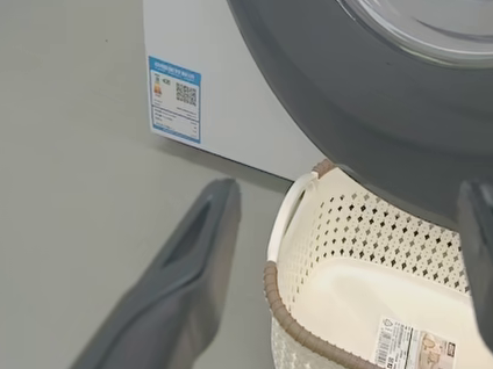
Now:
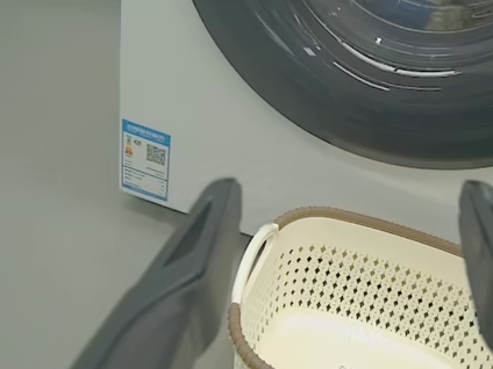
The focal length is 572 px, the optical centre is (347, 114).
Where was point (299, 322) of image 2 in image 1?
[341, 271]
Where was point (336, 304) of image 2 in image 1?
[380, 254]
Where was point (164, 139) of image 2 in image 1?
[194, 78]
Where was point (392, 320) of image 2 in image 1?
[440, 271]
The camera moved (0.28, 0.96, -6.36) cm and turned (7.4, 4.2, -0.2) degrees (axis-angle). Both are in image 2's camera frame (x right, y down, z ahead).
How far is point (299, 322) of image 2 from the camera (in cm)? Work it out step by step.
Match in image 1: (341, 271)
Lens distortion: small
Without the rotation = (341, 271) rotated by (-7.4, -4.2, 0.2) degrees = (297, 355)
Disparity in y = 355 − 322 = 33 px
Pixels from centre = 355 − 114 = 241 px
Depth = (focal length × move down − pixels from centre × move ahead) / disparity = (572 × 0.96 − 241 × (-6.36)) / 33 = (549.12 − (-1532.76)) / 33 = 2081.88 / 33 = 63.1 cm
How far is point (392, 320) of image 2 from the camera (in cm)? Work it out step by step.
Match in image 1: (440, 271)
Lens distortion: small
Without the rotation = (440, 271) rotated by (-7.4, -4.2, 0.2) degrees = (400, 352)
Disparity in y = 352 − 320 = 32 px
Pixels from centre = 352 − 114 = 238 px
Depth = (focal length × move down − pixels from centre × move ahead) / disparity = (572 × 0.96 − 238 × (-6.36)) / 32 = (549.12 − (-1513.68)) / 32 = 2062.8 / 32 = 64.5 cm
